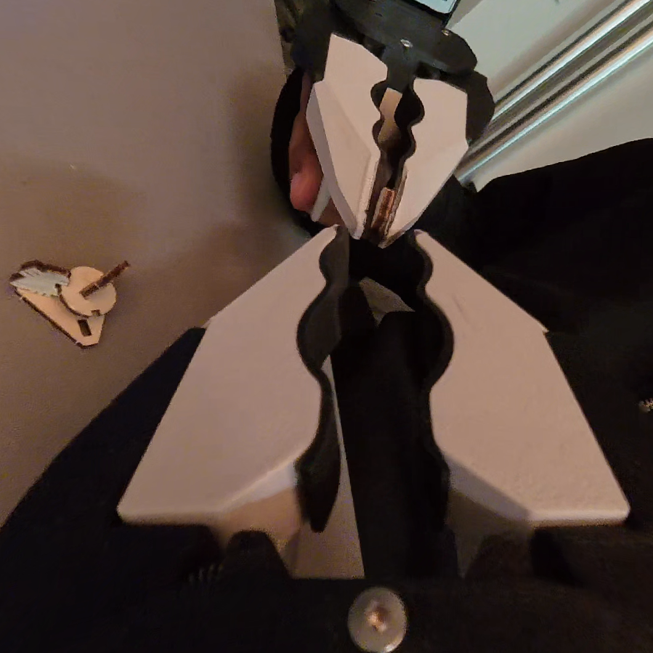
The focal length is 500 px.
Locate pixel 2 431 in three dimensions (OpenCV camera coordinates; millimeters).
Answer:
(-87, 27, 152)

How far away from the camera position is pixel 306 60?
18.0 cm

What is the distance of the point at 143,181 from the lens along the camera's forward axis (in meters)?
0.227

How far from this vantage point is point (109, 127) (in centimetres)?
22.7

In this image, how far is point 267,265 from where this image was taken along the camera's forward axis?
0.855ft

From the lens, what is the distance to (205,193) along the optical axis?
25.1 centimetres

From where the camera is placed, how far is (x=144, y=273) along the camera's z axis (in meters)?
0.206

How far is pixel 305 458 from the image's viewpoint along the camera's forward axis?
0.241ft

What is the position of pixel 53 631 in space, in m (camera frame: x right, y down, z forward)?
(-0.028, 0.032, 0.060)

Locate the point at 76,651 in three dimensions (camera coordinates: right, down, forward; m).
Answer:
(-0.023, 0.031, 0.055)

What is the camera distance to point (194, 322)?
0.213 m

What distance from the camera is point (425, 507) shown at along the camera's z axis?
0.248m
